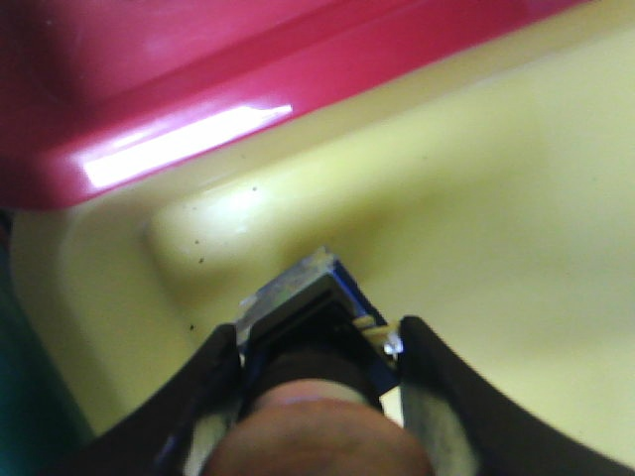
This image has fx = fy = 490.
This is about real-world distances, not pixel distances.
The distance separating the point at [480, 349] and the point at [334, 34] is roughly 11 cm.
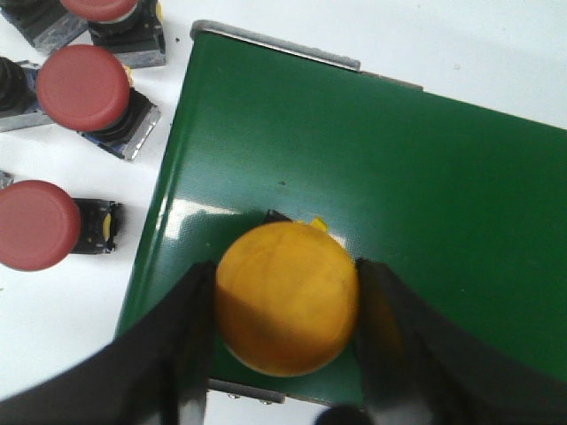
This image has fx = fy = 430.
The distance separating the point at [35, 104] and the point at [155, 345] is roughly 21 cm.
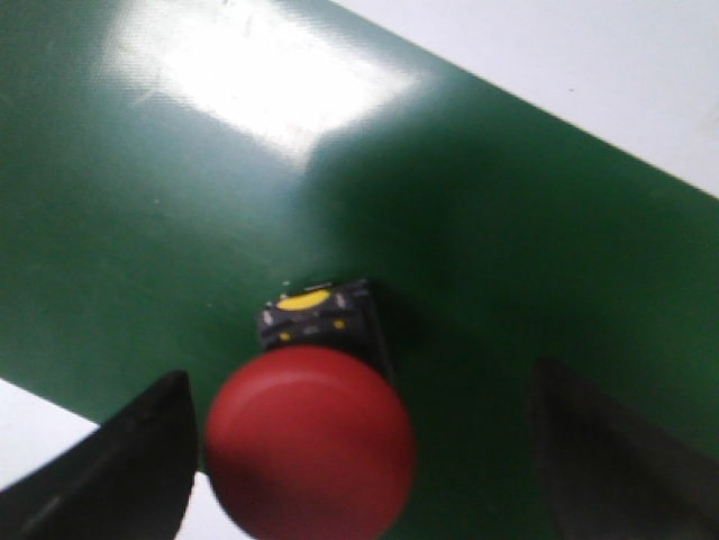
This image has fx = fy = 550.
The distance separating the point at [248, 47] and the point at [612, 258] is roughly 12 cm.
